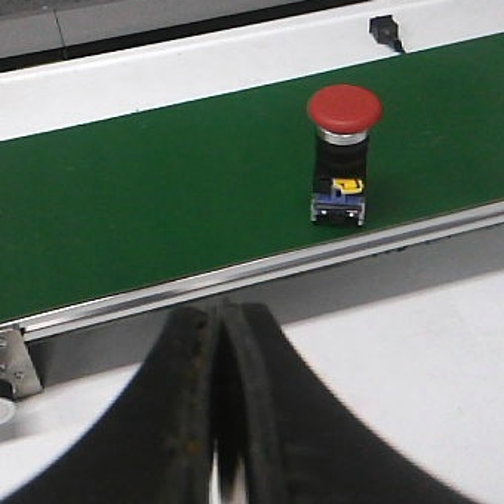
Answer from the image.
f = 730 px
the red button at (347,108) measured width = 38 millimeters
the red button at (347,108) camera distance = 384 millimeters
